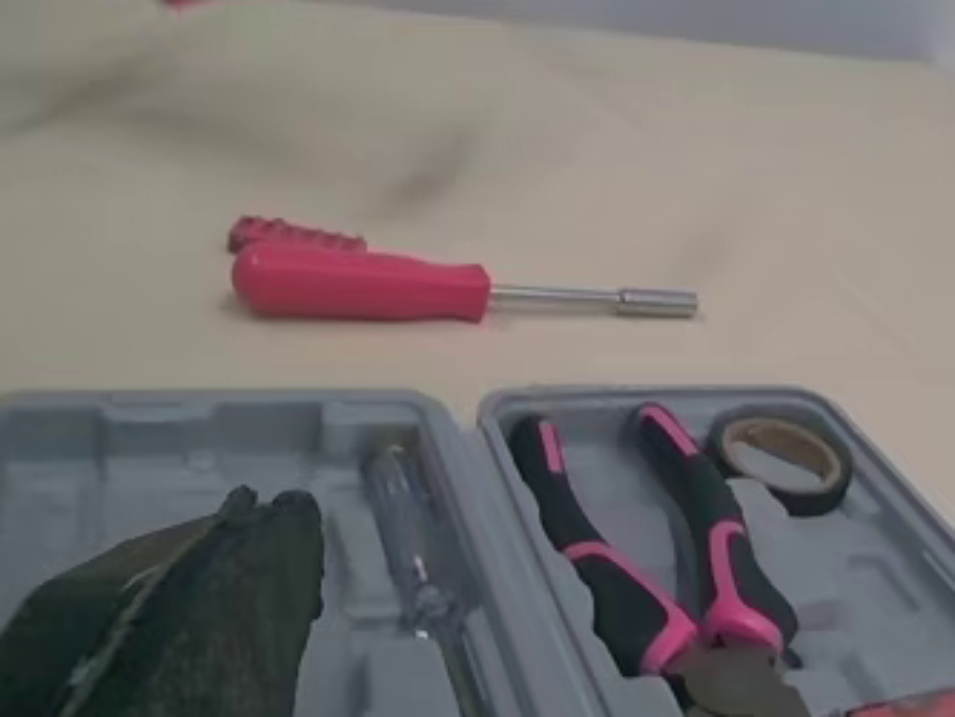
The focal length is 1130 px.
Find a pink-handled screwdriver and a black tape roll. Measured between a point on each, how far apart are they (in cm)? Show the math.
Pink-handled screwdriver: pixel (279, 279), depth ~ 37.5 cm
Black tape roll: pixel (790, 437), depth ~ 35.3 cm
Offset across the image ~ 17.5 cm
Depth offset = 37.5 - 35.3 = 2.2 cm
Straight-line distance = sqrt(offset across the image**2 + depth offset**2) = sqrt(17.5**2 + 2.2**2) = 17.6 cm
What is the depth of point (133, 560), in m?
0.073
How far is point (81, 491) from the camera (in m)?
0.270
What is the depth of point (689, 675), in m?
0.243
